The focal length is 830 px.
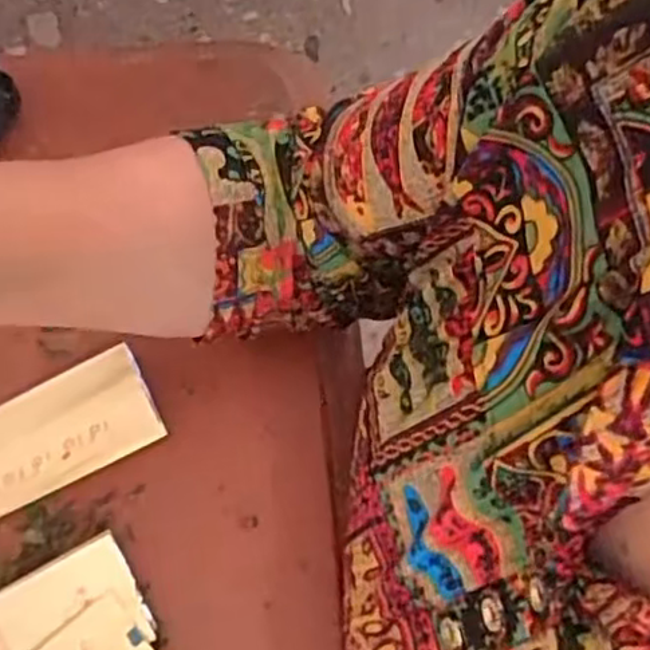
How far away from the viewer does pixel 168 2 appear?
1.40 m

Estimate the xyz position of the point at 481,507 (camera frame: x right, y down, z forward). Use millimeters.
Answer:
(51, 59, 272)

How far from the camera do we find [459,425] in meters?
0.29

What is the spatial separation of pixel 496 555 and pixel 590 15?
174 millimetres

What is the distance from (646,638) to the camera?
199 millimetres

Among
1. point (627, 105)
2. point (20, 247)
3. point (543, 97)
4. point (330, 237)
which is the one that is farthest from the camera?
point (330, 237)

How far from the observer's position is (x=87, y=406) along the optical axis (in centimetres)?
42.4

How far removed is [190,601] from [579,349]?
0.827ft

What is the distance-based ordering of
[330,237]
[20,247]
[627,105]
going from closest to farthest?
[627,105] → [20,247] → [330,237]

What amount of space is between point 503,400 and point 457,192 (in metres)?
0.07

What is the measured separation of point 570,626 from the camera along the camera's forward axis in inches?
9.46

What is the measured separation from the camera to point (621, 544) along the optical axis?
231 mm

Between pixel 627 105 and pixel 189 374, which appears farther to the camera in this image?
pixel 189 374

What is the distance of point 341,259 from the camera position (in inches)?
14.52

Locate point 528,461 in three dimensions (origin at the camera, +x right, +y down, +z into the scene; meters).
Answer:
(0.062, 0.041, 0.252)

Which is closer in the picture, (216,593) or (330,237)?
(330,237)

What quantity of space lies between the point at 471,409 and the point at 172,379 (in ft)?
0.67

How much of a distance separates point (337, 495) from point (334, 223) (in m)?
0.15

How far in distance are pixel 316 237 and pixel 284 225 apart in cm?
1.5

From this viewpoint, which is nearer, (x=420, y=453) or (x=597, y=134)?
(x=597, y=134)

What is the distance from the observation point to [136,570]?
16.34 inches

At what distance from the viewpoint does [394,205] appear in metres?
0.32

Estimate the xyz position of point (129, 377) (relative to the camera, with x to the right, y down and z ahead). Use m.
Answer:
(-0.098, 0.025, 0.429)
